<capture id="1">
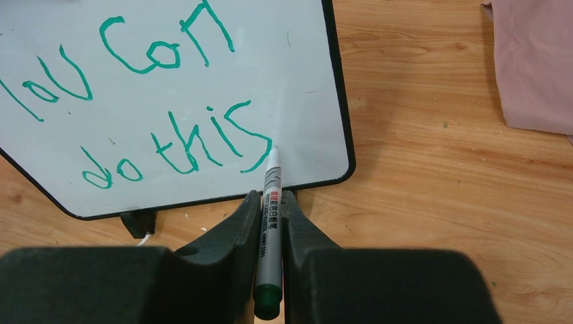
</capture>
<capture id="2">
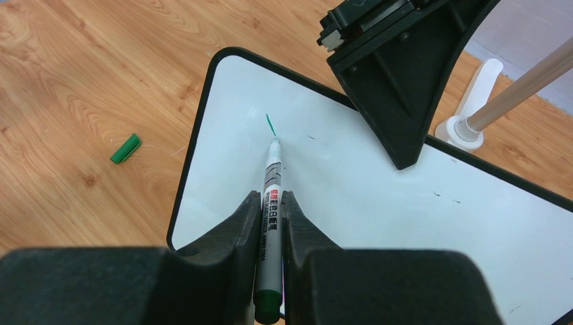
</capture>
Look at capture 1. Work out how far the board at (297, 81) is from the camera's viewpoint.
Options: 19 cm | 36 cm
19 cm
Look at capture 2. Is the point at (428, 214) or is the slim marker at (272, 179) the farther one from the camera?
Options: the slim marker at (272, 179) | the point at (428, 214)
the point at (428, 214)
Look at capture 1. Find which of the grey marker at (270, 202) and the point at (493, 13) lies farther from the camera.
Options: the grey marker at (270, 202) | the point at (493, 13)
the point at (493, 13)
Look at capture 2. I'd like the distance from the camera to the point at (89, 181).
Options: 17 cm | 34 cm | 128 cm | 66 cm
34 cm
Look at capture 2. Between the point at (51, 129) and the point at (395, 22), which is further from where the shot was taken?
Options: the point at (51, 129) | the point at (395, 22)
the point at (51, 129)
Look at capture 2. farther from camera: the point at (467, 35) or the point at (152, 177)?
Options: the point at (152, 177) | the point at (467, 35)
the point at (152, 177)
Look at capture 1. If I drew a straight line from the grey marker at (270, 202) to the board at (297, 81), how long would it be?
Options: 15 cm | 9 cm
9 cm
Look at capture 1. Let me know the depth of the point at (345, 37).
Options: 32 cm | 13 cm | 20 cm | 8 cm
32 cm
